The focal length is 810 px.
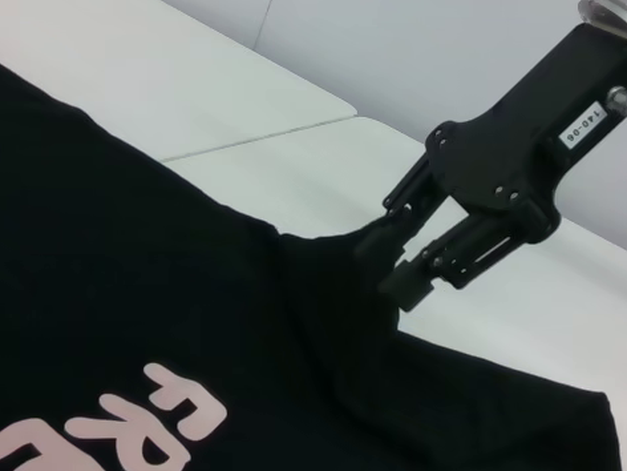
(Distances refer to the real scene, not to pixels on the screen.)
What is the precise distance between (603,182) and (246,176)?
0.402 metres

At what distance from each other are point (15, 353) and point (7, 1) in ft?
1.650

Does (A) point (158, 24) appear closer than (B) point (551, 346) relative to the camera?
No

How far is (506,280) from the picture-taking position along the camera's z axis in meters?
0.638

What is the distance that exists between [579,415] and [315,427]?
0.567 ft

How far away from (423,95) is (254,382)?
1.820 ft

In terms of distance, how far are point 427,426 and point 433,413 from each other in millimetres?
14

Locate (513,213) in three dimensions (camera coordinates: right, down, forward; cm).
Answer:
(9.1, -1.0, 37.8)

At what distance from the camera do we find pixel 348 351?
1.469 ft

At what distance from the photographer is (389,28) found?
877 mm

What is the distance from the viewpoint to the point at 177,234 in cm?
48.7

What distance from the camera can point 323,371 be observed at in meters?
0.424

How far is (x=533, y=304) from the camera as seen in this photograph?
61.8cm

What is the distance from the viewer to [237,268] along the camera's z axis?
18.90 inches

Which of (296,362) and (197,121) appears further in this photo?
(197,121)

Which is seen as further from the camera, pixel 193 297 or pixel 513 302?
pixel 513 302

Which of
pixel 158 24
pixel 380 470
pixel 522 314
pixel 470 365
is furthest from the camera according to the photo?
pixel 158 24

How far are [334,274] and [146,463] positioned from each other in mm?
208

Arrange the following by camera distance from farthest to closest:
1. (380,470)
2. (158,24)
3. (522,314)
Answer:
1. (158,24)
2. (522,314)
3. (380,470)

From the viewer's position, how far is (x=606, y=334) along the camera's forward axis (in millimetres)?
619

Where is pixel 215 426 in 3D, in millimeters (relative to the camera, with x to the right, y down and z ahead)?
(-43, 84, 358)

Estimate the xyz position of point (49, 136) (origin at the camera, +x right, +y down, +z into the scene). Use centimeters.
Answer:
(-17.7, -6.7, 53.5)

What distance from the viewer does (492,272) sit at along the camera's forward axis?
64.0 cm
